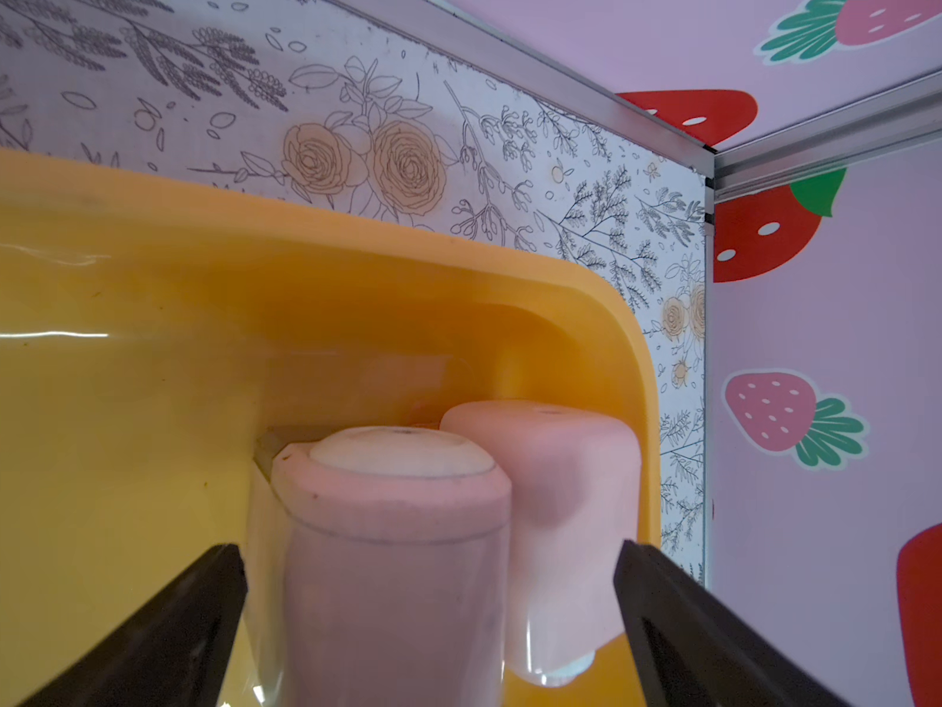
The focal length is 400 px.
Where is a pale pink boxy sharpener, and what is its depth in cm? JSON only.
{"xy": [393, 496], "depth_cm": 8.1}
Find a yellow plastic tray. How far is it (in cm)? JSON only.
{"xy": [59, 452], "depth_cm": 11.7}
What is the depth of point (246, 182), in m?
0.146
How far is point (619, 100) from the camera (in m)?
0.280
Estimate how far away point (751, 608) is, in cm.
35.1
